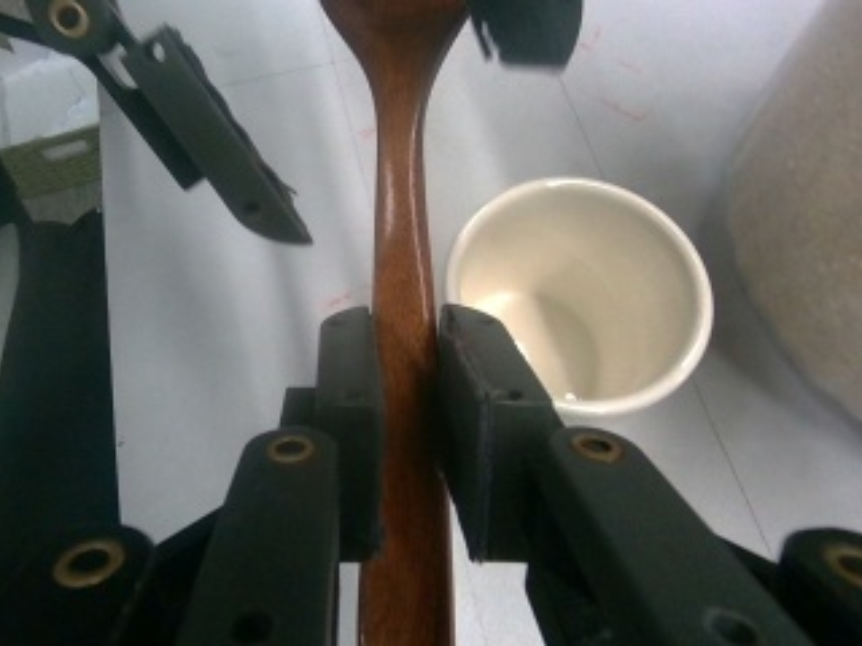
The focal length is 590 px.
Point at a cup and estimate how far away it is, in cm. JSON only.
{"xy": [575, 262], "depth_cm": 17.9}
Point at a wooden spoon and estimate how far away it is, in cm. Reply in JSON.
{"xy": [397, 33], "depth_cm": 9.7}
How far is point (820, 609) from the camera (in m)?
0.053
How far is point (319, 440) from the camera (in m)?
0.072
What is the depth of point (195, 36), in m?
0.270
